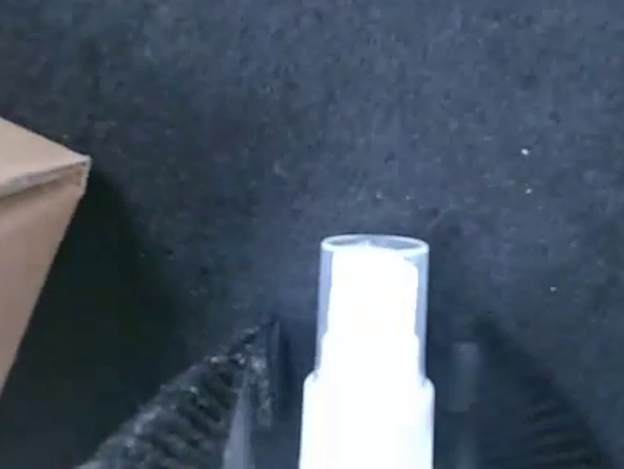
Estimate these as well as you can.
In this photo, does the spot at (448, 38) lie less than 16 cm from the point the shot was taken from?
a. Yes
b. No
a
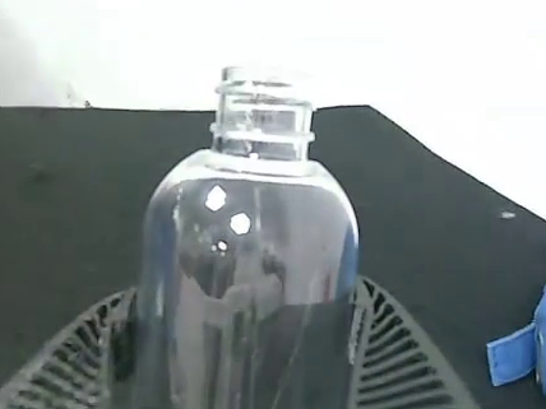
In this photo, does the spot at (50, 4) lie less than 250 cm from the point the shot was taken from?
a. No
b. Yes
b
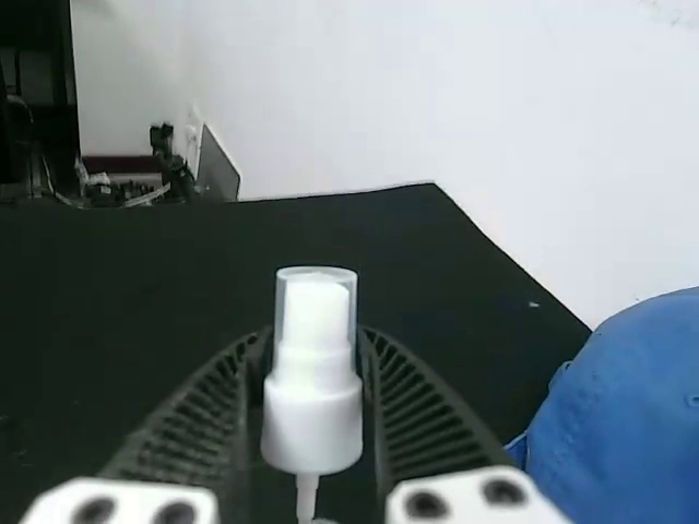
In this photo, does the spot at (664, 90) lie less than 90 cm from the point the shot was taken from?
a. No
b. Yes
b
